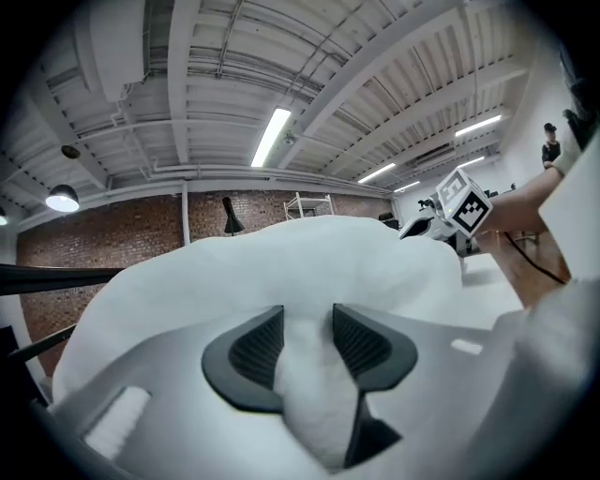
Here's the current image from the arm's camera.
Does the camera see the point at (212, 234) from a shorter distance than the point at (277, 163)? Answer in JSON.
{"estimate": true}
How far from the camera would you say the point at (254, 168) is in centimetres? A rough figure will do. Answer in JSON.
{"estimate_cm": 262}
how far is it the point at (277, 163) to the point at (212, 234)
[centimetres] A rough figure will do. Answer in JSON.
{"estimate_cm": 196}
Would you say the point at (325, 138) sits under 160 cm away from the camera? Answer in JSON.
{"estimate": false}
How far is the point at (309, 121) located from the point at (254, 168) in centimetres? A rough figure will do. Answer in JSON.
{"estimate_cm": 141}
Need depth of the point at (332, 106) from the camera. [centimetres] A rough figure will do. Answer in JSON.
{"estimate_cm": 152}
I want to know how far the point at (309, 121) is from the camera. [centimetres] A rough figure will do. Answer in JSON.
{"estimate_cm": 181}
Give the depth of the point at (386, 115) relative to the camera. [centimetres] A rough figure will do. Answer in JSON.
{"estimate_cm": 203}
